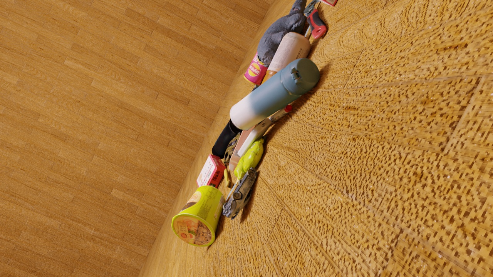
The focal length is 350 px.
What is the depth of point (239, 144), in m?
0.924
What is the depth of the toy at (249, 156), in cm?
78.7
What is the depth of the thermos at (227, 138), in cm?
116.9
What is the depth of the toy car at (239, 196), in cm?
71.5
